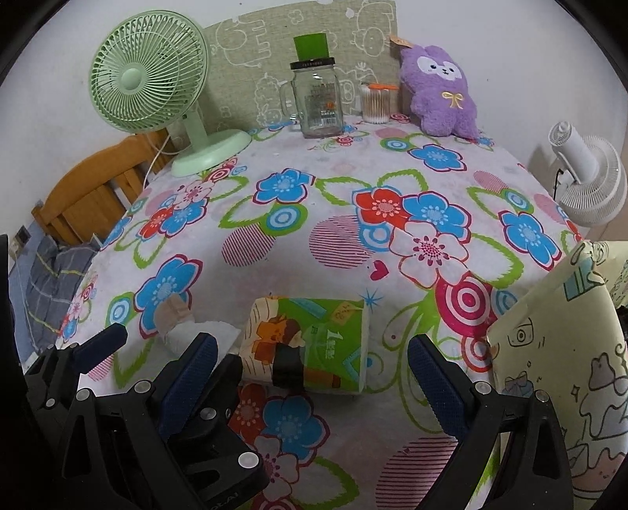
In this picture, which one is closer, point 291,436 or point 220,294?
point 291,436

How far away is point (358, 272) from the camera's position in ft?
0.595

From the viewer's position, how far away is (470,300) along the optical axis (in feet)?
0.489

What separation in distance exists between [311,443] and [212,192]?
0.313 m

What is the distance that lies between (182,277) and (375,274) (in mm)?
174

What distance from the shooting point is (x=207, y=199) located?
0.967ft

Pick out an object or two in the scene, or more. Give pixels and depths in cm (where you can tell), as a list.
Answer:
- green desk fan [157, 90]: 21.6 cm
- white fan [589, 173]
- wooden chair [90, 192]
- pale patterned bag [557, 353]
- roll [188, 326]: 15.2 cm
- glass jar mug [316, 102]

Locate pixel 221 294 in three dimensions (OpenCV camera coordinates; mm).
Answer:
(-74, 21, 188)

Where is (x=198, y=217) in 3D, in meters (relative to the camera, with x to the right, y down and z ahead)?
(-0.141, -0.064, 0.271)

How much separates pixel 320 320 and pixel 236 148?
0.380 meters

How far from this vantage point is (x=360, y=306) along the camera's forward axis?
135 mm

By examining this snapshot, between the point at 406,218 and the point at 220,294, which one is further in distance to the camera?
the point at 406,218

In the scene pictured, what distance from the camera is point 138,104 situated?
22.0 centimetres

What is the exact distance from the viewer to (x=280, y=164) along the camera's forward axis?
32.1 cm

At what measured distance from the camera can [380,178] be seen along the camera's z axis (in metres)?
0.260

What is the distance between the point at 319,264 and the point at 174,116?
33.0 cm

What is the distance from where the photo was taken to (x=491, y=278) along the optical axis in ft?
0.509

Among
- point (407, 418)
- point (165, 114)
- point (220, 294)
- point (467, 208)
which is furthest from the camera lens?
point (165, 114)
